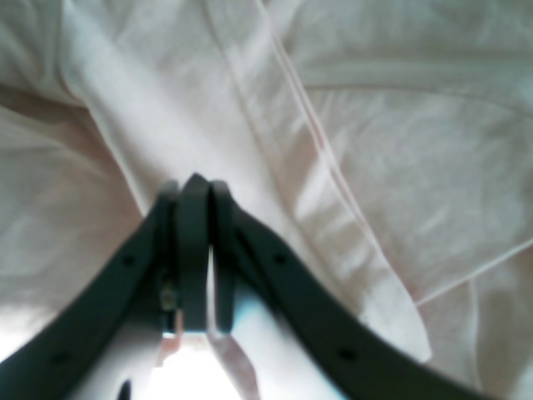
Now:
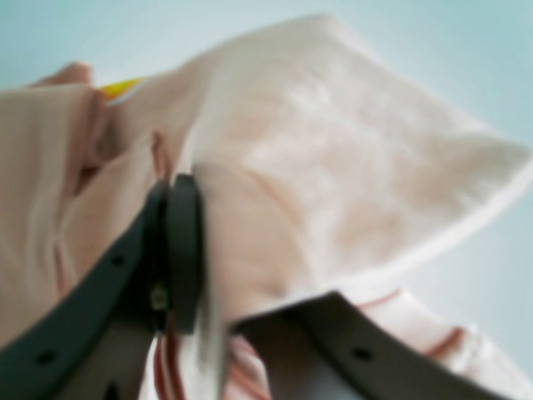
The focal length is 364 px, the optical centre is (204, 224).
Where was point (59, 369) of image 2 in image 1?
on the gripper
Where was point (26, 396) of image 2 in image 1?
on the gripper
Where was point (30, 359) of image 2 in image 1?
on the gripper
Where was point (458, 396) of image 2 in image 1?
on the gripper
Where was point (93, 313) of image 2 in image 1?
on the gripper
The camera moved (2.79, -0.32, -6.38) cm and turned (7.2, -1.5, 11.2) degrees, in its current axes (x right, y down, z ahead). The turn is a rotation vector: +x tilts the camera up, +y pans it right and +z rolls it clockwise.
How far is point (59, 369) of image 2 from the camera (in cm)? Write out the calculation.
Same point in image 1: it moves with the camera, so can't triangulate
Depth by eye: about 5.5 cm
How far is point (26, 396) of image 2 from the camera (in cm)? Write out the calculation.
Same point in image 1: it moves with the camera, so can't triangulate
Depth by eye: about 5.0 cm
